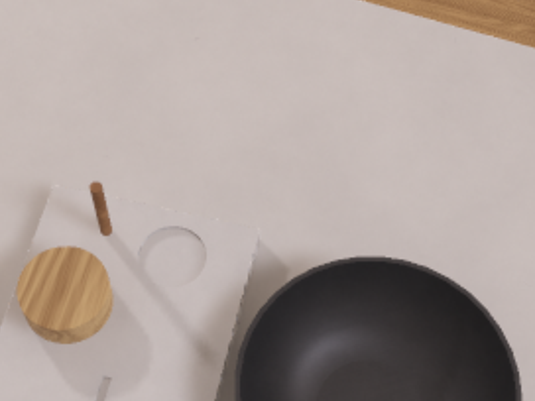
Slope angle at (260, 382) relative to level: 55 degrees
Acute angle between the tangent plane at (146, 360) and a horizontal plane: 0 degrees
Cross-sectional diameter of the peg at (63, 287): 5 centimeters
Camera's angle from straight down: 29 degrees
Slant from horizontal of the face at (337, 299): 54 degrees
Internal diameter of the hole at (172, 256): 4 centimeters
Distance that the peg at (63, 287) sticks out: 2 centimeters
